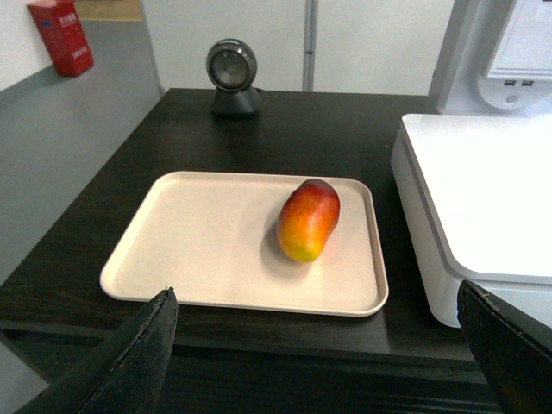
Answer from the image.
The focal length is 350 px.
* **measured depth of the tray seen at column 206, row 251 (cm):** 41.0
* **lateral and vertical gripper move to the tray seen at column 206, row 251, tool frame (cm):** left by 9.8, down by 17.6
